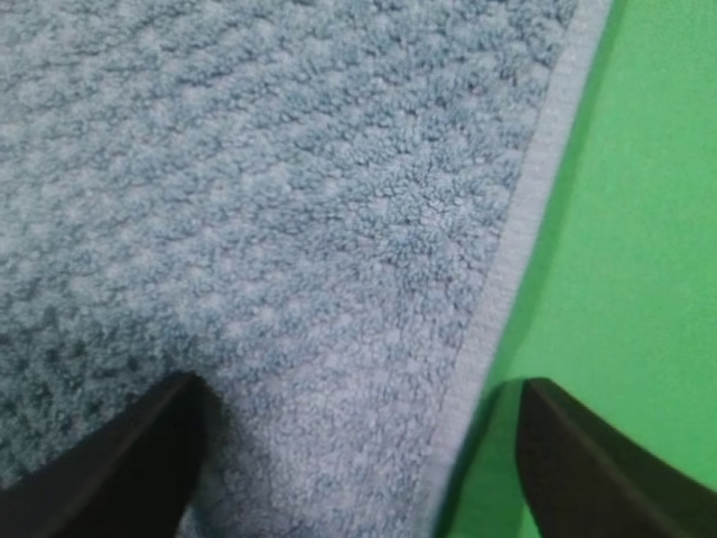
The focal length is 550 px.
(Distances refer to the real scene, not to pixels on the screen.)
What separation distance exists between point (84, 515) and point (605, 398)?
0.106 m

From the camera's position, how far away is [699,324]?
0.124 m

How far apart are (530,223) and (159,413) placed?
0.084 metres

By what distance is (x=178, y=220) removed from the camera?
124 mm

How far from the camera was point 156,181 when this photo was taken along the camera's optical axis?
0.124 meters

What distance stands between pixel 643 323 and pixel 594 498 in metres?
0.052

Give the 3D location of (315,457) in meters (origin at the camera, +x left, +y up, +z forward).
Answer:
(0.010, -0.046, 0.126)

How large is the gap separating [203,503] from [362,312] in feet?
0.187

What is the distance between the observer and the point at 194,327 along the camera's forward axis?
12.5 centimetres

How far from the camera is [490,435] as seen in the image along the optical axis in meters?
0.126

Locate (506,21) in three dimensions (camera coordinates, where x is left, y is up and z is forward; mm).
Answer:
(-32, 50, 120)

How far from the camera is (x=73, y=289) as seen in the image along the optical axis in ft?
0.410

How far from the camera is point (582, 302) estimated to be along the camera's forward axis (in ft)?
0.407

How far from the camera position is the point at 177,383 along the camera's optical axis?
107 millimetres

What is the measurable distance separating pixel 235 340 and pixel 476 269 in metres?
0.056

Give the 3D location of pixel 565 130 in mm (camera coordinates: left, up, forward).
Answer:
(-45, 27, 121)

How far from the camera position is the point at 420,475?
5.01 inches

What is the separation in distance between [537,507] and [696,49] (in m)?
0.101
